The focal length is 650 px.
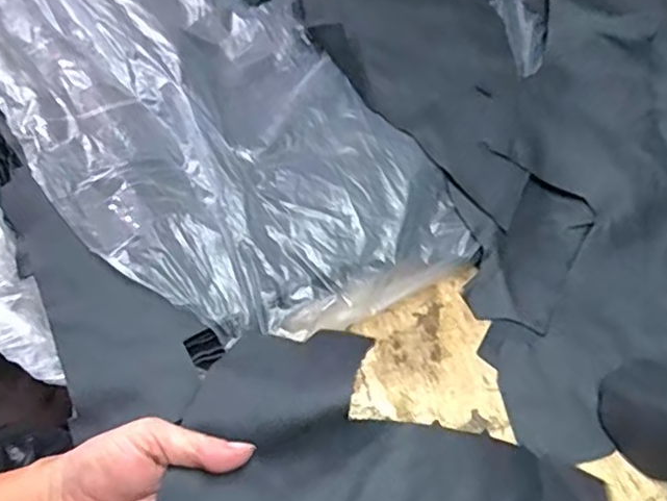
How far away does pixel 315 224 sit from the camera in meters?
0.429

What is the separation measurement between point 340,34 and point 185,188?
0.579ft

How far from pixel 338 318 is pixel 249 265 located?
6.8 cm

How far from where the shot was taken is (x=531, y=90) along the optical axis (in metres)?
0.497

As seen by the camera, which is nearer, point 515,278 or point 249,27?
point 515,278

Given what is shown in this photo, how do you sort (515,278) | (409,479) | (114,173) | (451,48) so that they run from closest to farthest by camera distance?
(409,479) → (114,173) → (515,278) → (451,48)

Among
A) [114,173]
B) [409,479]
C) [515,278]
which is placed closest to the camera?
[409,479]

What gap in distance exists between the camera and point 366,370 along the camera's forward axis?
42.0 centimetres

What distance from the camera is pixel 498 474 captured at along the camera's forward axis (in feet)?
1.158

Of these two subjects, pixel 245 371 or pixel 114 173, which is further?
pixel 114 173

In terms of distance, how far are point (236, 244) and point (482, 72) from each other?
0.231 meters

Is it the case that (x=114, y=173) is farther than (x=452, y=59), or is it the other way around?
(x=452, y=59)

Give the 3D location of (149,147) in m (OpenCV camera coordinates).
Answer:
(-0.124, -0.069, 0.431)

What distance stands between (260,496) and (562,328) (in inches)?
8.89

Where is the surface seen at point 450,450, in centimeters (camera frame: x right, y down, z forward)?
(6.1, 10.5, 34.6)

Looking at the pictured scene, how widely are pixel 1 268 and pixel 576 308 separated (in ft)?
1.289

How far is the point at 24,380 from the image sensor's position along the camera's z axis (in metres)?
1.120

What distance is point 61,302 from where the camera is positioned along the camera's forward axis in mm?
375

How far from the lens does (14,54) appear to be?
19.36 inches

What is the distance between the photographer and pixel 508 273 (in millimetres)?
458

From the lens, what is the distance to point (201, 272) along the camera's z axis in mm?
403

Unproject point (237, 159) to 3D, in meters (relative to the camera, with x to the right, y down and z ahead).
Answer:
(-0.064, -0.060, 0.434)

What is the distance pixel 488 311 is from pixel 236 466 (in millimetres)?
206
